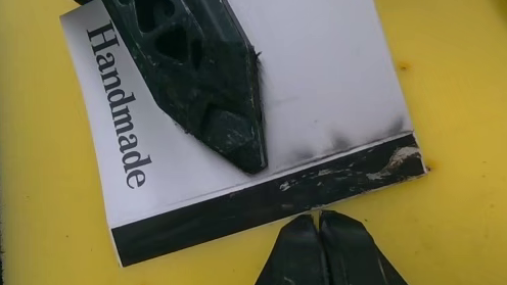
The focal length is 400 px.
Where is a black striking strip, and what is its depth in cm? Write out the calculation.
Location: (389, 162)
Edge pixels: (118, 249), (419, 153)
Apparent size = √((419 − 118)² + (249 − 153)²) = 316 px
Actual size ≈ 8.3 cm
Depth = focal length × actual size ÷ apparent size = 400 × 8.3 ÷ 316 = 10.5 cm
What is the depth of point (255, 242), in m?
0.103
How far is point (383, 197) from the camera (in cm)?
10.2
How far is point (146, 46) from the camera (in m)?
0.099
